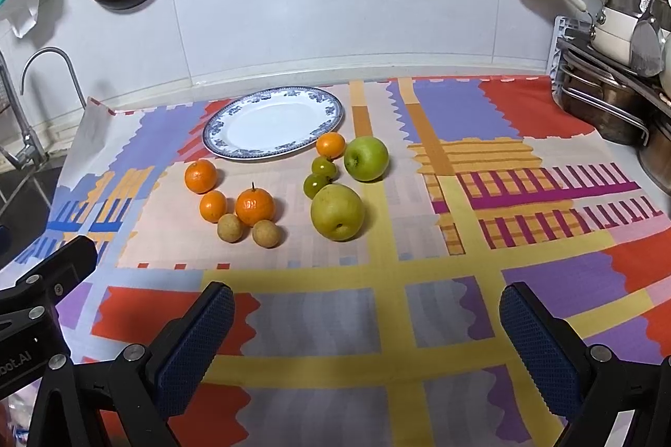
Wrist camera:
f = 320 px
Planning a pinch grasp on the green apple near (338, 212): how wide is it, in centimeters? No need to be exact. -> It measures about 5 cm.
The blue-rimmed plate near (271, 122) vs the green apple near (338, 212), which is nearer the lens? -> The green apple is closest.
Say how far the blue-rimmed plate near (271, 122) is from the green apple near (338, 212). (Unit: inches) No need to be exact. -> ~11 in
